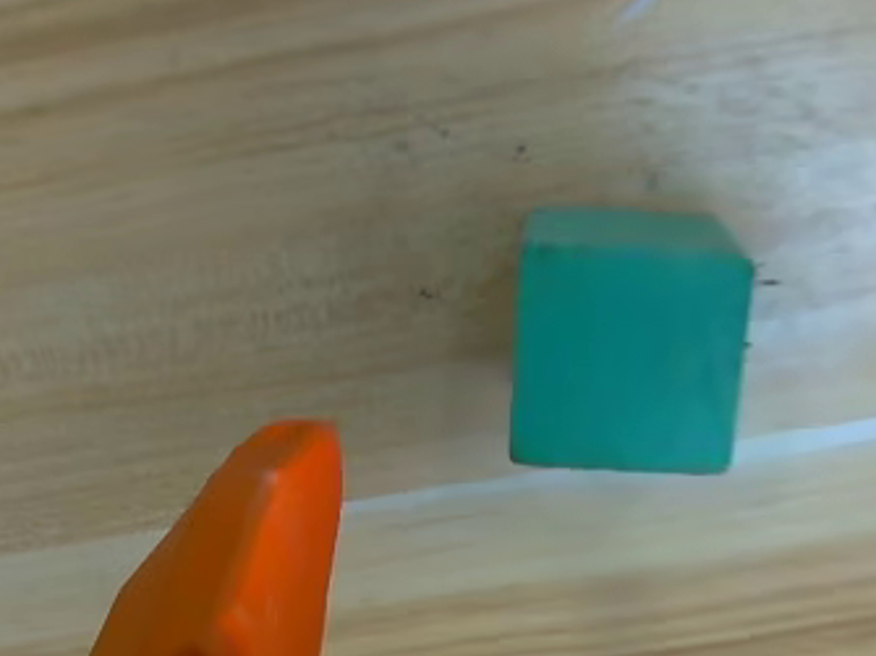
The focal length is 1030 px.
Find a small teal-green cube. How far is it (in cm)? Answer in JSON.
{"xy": [628, 338], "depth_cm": 17.8}
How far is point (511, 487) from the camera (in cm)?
23.2
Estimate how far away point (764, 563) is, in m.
0.239
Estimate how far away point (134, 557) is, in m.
0.238
